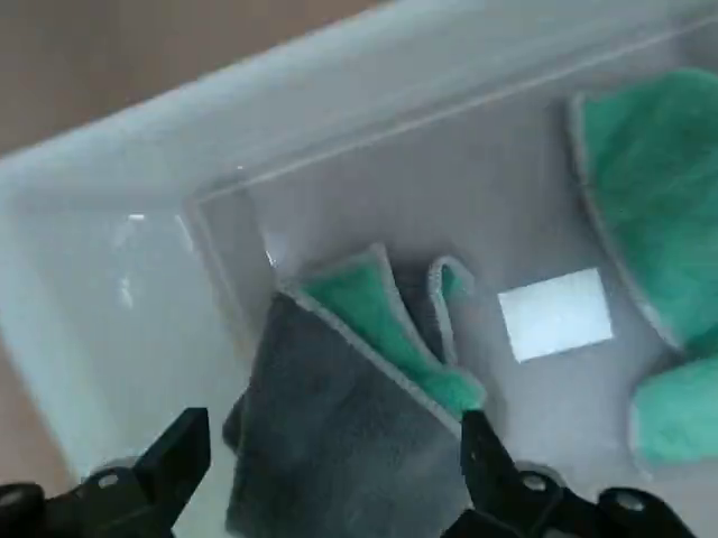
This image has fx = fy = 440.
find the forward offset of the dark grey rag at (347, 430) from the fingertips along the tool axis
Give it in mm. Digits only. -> 10
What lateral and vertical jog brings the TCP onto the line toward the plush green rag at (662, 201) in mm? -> 137 to the right, then 78 up
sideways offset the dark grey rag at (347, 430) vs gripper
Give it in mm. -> 3 to the right
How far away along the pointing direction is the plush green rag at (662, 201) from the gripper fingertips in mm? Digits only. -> 42
